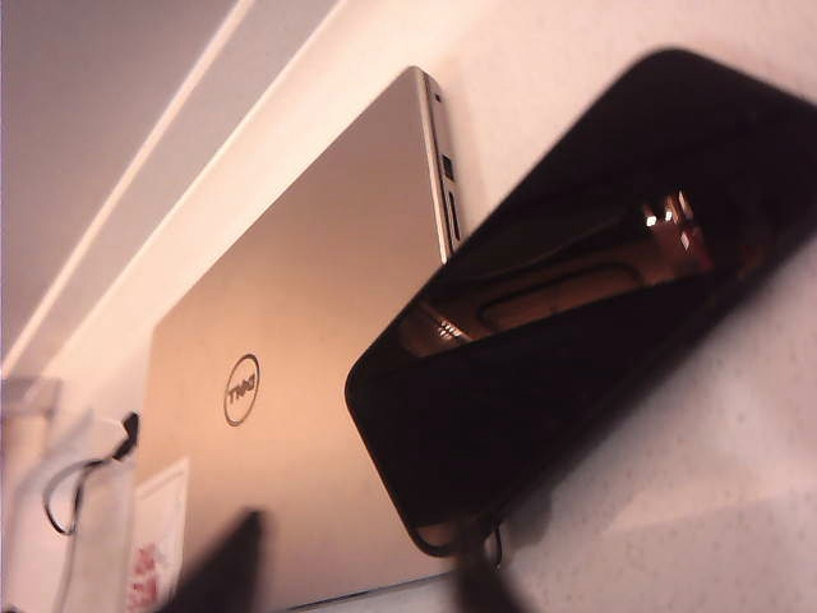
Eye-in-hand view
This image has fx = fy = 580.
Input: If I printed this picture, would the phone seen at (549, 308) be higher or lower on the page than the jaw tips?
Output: higher
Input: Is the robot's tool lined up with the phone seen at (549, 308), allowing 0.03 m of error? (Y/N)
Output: N
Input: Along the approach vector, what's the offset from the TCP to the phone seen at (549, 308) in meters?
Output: 0.094 m
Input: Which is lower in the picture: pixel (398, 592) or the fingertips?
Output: pixel (398, 592)
